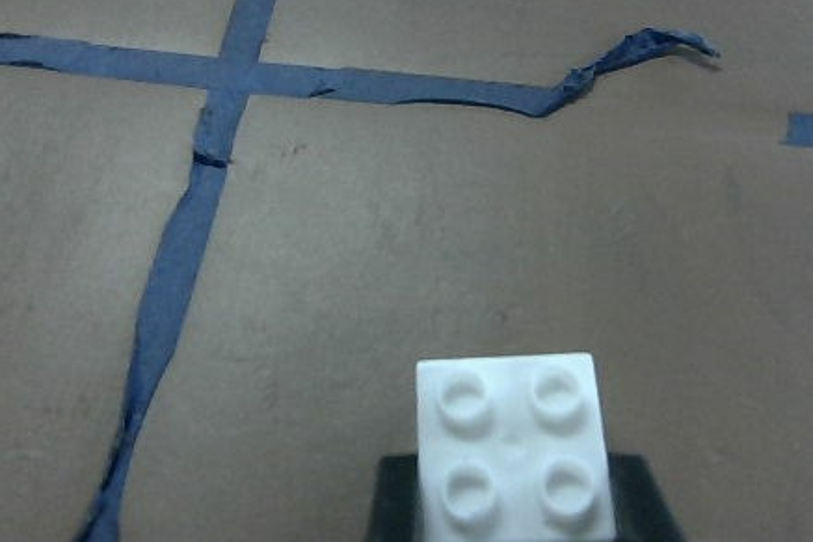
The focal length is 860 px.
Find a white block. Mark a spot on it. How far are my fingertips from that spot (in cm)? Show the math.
Where the fingertips would meet: at (513, 517), depth ≈ 16.0 cm
White block: at (512, 446), depth ≈ 14.2 cm
Ahead = object depth - fingertip depth = 14.2 - 16.0 = -1.8 cm
Right of the fingertips ≈ -0.1 cm
Down from the fingertips ≈ -1.8 cm
Total distance = sqrt(ahead^2 + right^2 + down^2) = sqrt((-1.8)^2 + (-0.1)^2 + (-1.8)^2) = 2.5 cm
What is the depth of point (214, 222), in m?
0.188
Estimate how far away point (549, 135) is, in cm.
20.3
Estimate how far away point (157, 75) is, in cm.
21.0
